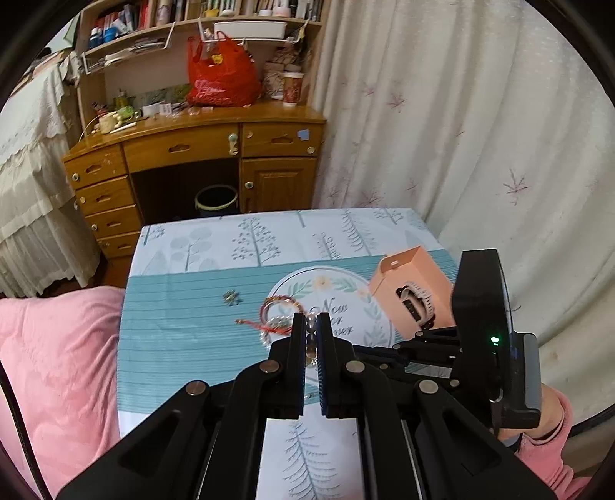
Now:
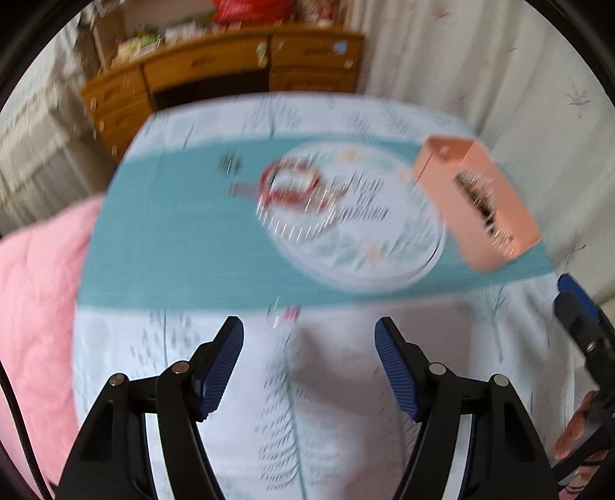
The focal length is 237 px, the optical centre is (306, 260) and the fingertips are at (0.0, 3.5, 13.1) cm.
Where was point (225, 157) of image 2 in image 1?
[227, 293]
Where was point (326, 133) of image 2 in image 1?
[301, 260]
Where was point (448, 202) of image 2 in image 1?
[396, 310]
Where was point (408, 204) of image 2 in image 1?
[367, 316]
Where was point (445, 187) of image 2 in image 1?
[394, 297]
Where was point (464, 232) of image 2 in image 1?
[407, 334]
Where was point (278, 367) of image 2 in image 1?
[293, 440]
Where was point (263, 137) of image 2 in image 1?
[253, 268]
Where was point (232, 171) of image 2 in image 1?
[235, 303]
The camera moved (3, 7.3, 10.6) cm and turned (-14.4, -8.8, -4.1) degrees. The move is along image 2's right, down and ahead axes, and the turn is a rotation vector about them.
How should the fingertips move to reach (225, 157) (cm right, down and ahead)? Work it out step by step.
Match in image 1: (227, 293)
Lens distortion: too large to triangulate
Depth by eye ~ 26.1 cm
Right of the camera ~ -10.0 cm
Down from the camera ~ -12.8 cm
Offset = (right, down, depth) - fingertips = (-10.0, -12.8, 26.1) - (0.0, 3.5, 13.1) = (-10.0, -16.3, 13.0) cm
Would the fingertips close on that exact spot? no
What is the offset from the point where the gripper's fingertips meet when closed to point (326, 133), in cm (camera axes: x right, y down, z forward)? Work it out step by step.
Match in image 1: (301, 260)
Lens distortion: too large to triangulate
Depth by eye ~ 29.2 cm
Right of the camera ~ 2.9 cm
Down from the camera ~ -17.6 cm
Offset = (right, down, depth) - fingertips = (2.9, -17.6, 29.2) - (0.0, 3.5, 13.1) = (2.9, -21.1, 16.1) cm
Would the fingertips close on that exact spot? no
